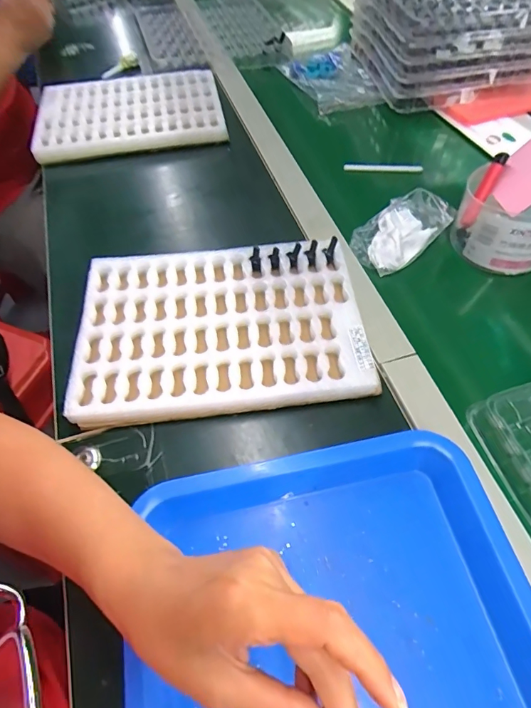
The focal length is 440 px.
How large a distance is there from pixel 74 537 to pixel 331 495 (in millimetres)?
189

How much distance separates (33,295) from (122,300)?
110.8 cm

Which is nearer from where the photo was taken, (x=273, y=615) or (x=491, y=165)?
(x=273, y=615)

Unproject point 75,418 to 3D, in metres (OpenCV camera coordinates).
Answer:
(-0.163, 0.055, 0.377)

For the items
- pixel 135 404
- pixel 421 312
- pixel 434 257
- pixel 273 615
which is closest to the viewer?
pixel 273 615

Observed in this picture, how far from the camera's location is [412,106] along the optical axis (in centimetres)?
66.0

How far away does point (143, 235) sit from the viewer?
1.849 ft

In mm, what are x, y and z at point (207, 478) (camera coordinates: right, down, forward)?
(-44, 95, 335)

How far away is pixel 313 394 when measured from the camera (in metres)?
0.39

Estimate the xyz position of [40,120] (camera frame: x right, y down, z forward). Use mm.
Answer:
(-328, -340, 643)

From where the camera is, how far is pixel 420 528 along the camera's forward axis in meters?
0.34

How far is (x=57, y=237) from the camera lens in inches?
26.09

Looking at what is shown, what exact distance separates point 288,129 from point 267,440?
0.84m

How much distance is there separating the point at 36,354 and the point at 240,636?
691 mm

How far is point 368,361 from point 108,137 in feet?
1.72

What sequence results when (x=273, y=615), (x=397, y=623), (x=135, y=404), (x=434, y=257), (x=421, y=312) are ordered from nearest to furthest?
(x=273, y=615) < (x=397, y=623) < (x=135, y=404) < (x=434, y=257) < (x=421, y=312)

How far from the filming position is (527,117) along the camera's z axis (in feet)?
2.21

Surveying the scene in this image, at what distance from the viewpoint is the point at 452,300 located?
0.59 metres

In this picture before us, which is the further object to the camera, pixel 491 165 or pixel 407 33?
pixel 407 33

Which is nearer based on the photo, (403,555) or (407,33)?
(403,555)

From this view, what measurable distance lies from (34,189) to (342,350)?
0.73 meters

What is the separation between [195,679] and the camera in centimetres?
20.2

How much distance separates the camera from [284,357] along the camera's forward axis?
41.5 cm
